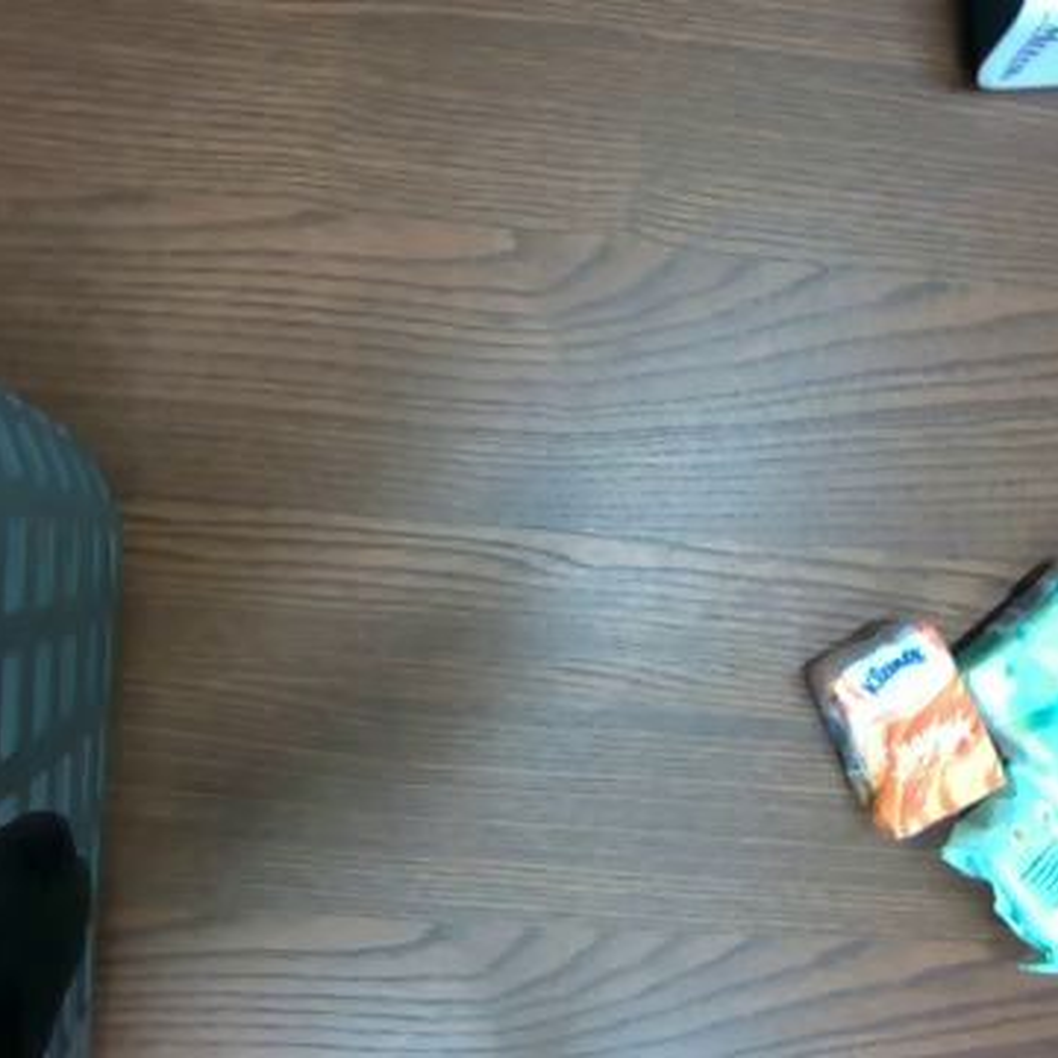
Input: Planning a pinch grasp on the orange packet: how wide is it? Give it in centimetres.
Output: 5.6 centimeters.
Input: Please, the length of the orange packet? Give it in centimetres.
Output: 8.0 centimeters.
